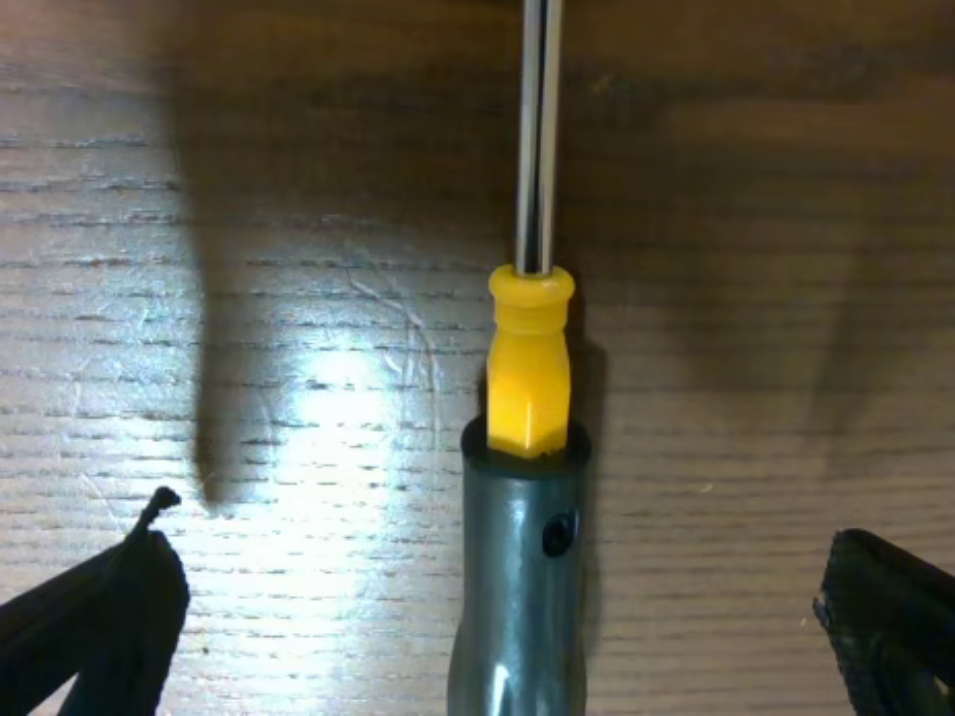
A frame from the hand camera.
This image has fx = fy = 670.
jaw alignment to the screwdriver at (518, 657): right 3 millimeters, then down 13 millimeters
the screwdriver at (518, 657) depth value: 99 millimeters
